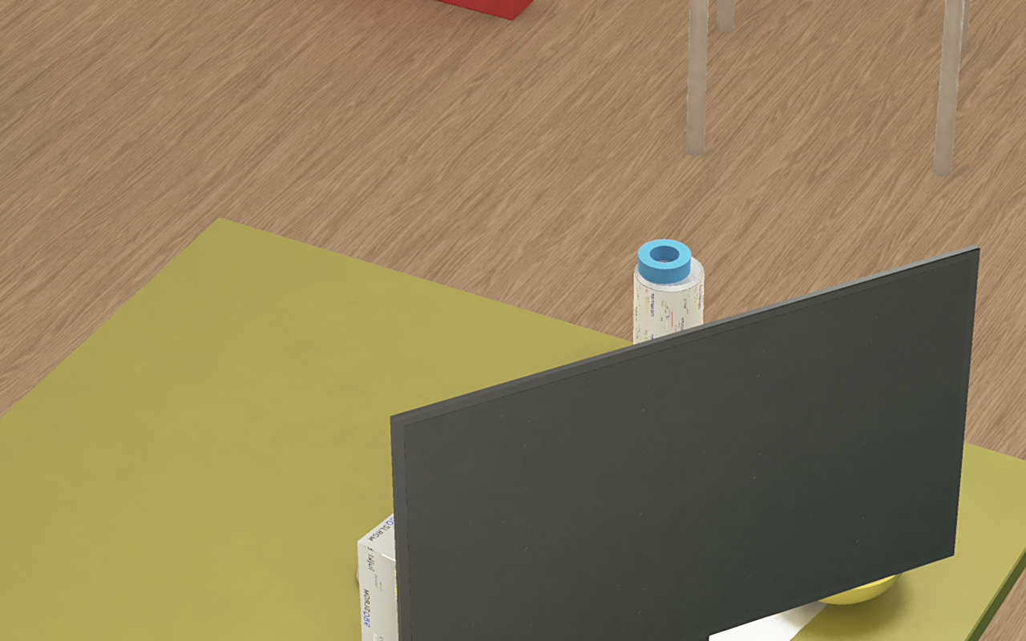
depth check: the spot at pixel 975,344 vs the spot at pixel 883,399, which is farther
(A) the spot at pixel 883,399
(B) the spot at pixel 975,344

B

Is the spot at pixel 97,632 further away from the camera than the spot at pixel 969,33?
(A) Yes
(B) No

B

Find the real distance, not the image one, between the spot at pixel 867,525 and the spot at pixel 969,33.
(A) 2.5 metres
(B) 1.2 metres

A

